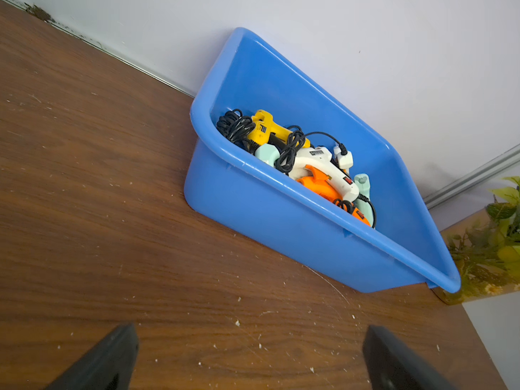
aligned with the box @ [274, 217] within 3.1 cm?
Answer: no
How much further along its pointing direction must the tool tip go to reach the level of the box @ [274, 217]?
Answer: approx. 16.7 cm
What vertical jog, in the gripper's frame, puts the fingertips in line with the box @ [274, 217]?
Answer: down by 5.8 cm
